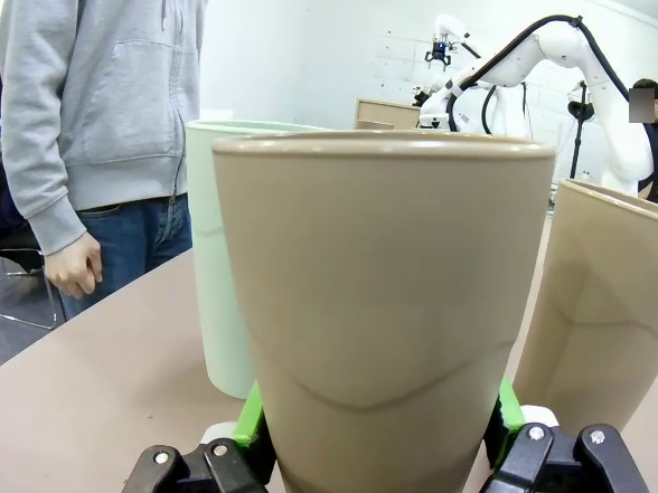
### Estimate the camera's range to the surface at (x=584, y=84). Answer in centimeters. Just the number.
189.4

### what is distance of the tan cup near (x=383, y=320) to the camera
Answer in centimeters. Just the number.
6.7

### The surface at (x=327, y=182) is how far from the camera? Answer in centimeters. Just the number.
5.9

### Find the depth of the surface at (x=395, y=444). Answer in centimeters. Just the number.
8.1

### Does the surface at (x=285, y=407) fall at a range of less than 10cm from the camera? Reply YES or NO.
YES

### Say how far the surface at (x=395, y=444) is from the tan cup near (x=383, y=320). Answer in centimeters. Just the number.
3.5

